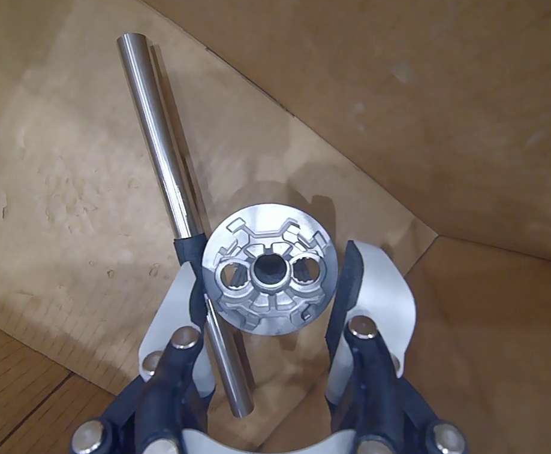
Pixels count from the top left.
The image puts the spot at <517, 293> at a depth of 11.3 cm.
In this photo, of the spot at <141, 76> and the spot at <307, 371>, the one closer to the camera is the spot at <141, 76>.
The spot at <166, 334> lies at roughly 8.9 cm from the camera.
